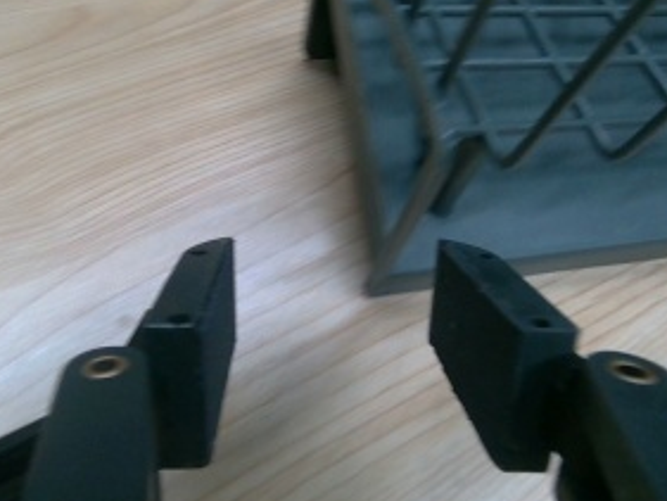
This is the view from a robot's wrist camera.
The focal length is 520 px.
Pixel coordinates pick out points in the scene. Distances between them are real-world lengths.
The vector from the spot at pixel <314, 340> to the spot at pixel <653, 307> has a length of 10 centimeters.
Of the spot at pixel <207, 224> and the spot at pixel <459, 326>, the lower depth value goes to the spot at pixel <459, 326>.
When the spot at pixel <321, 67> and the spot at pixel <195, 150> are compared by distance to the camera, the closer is the spot at pixel <195, 150>.
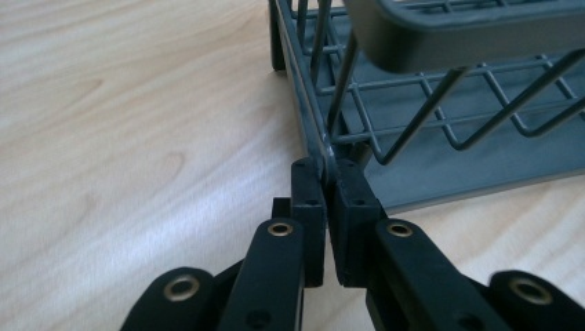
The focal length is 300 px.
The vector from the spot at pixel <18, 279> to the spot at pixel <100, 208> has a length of 4 centimeters.
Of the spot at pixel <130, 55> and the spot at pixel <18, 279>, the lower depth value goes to the spot at pixel <18, 279>.
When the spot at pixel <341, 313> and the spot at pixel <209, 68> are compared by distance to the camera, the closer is the spot at pixel <341, 313>.
